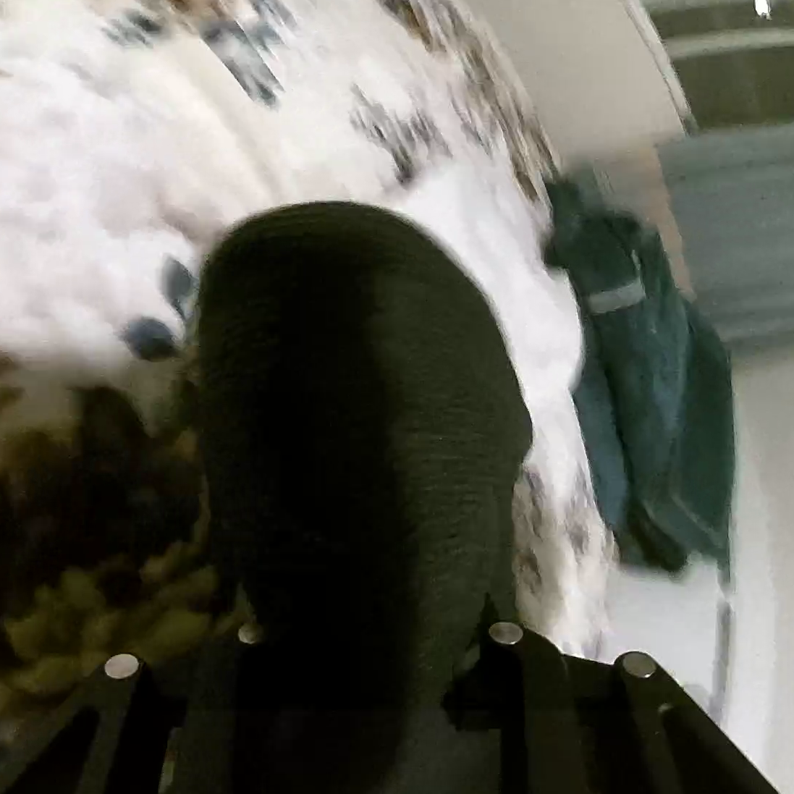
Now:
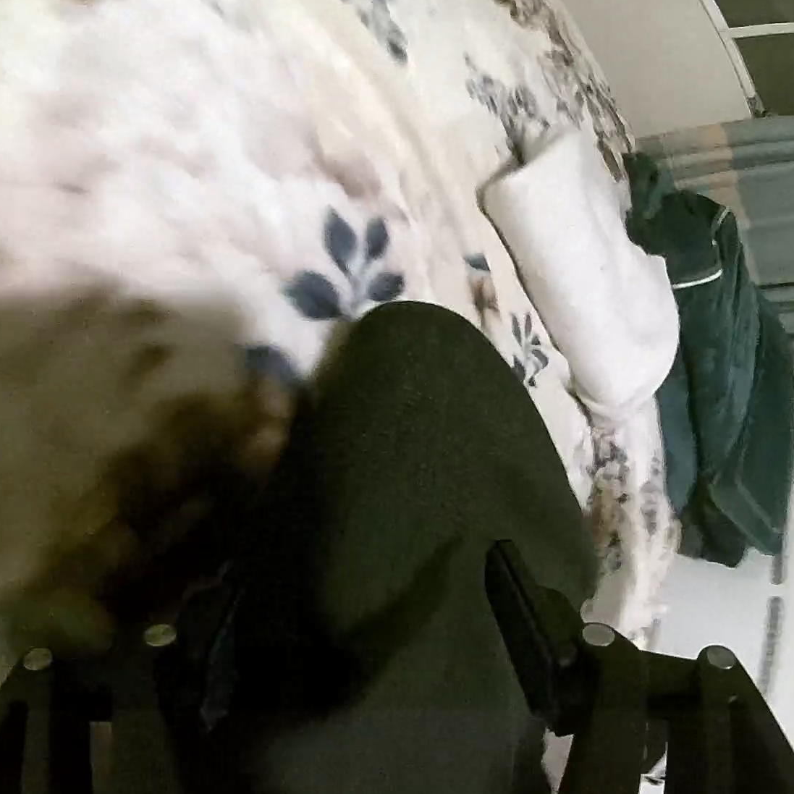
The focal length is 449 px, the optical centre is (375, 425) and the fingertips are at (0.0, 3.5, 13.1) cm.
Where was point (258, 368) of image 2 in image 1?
[93, 405]
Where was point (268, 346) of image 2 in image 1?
[104, 386]
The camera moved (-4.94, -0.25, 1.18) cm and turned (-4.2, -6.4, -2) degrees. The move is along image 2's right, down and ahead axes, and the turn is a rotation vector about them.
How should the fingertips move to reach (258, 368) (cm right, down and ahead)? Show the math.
In image 1: (93, 405)
Lens distortion: too large to triangulate
Depth ≈ 13.8 cm
Right of the camera = (x - centre x) × depth / focal length = (258 - 375) × 13.8 / 449 = -3.6 cm
Down from the camera = (y - centre y) × depth / focal length = (368 - 425) × 13.8 / 449 = -1.8 cm
Offset = (right, down, depth) - fingertips = (-3.6, -1.8, 13.8) - (0.0, 3.5, 13.1) = (-3.6, -5.3, 0.7) cm
Would closing now pinch that exact spot? no
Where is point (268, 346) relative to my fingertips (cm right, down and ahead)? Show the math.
In image 1: (104, 386)
Lens distortion: too large to triangulate
Depth ≈ 14.1 cm
Right of the camera ≈ -3.5 cm
Down from the camera ≈ -2.6 cm
Offset = (right, down, depth) - fingertips = (-3.5, -2.6, 14.1) - (0.0, 3.5, 13.1) = (-3.5, -6.1, 1.0) cm
Would closing now pinch that exact spot? no
